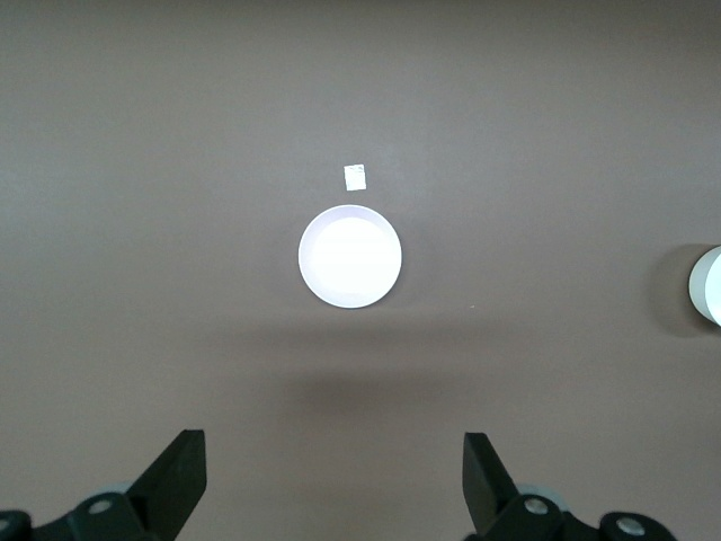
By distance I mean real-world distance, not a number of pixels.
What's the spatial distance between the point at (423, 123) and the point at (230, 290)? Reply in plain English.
Straight-line distance, the point at (423, 123) to the point at (230, 290): 31.5 cm.

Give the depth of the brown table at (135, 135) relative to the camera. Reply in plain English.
The distance from the camera to the brown table at (135, 135) comes out to 53.3 cm.

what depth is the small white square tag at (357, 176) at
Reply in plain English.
The camera depth at the small white square tag at (357, 176) is 53.3 cm.

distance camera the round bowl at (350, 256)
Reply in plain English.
The distance between the lens and the round bowl at (350, 256) is 54.2 cm.

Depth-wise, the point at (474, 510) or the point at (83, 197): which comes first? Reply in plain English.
Out of the point at (474, 510) and the point at (83, 197), closest to the camera is the point at (474, 510).

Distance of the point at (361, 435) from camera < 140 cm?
Yes.

